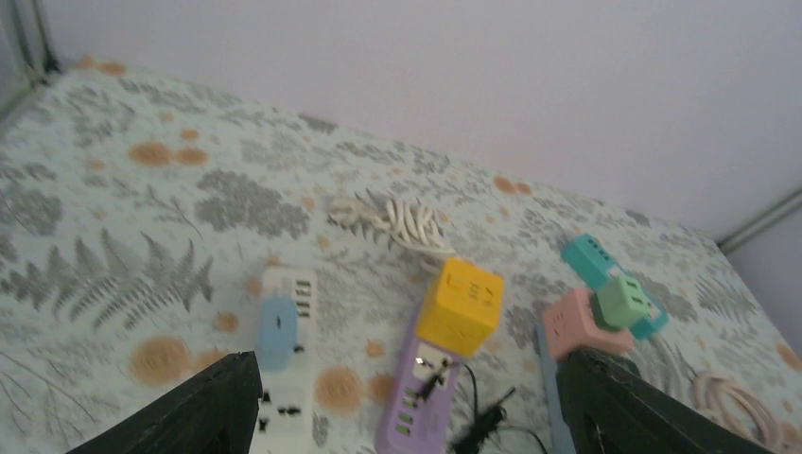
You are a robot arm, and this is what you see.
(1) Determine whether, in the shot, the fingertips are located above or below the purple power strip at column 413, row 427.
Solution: Above
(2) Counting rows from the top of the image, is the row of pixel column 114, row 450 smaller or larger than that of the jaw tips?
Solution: Larger
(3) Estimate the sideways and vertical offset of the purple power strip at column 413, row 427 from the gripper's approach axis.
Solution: Right 0.2 in and down 8.5 in
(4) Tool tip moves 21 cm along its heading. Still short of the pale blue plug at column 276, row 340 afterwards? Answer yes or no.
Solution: No
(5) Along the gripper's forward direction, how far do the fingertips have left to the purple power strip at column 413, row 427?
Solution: About 6.2 in
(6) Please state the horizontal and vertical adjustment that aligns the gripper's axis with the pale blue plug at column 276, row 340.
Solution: Left 3.7 in and down 5.0 in
